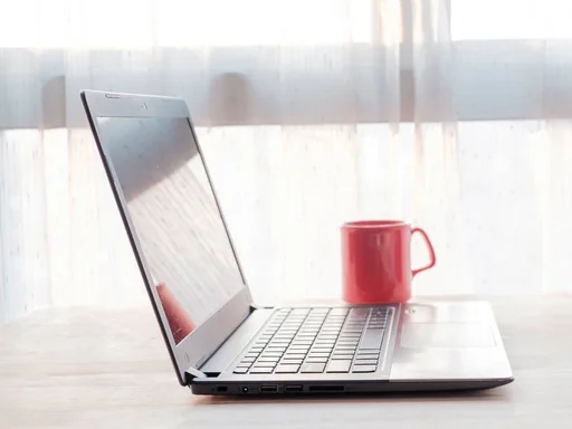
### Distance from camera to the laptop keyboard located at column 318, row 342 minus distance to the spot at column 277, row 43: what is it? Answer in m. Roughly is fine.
about -0.5 metres

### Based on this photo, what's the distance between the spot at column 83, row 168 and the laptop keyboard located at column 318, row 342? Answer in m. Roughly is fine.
about 0.6 metres

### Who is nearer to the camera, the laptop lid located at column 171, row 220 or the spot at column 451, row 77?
the laptop lid located at column 171, row 220

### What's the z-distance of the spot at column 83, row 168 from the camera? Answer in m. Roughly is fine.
about 1.6 metres

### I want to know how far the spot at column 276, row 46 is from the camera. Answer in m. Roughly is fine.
about 1.6 metres

